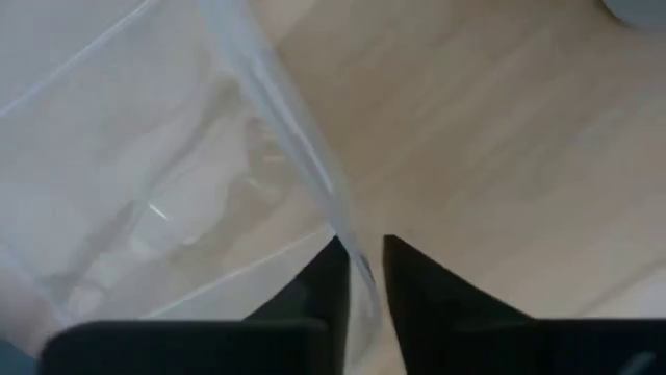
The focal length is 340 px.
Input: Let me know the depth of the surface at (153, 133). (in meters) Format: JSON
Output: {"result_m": 0.152}
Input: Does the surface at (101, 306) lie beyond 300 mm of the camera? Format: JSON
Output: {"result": false}
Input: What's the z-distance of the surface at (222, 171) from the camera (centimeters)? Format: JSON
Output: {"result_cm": 15.6}
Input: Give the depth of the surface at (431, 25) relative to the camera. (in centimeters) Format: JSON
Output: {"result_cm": 13.3}
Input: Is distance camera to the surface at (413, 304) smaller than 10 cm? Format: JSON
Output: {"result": true}
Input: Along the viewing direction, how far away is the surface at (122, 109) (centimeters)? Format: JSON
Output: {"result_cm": 15.0}
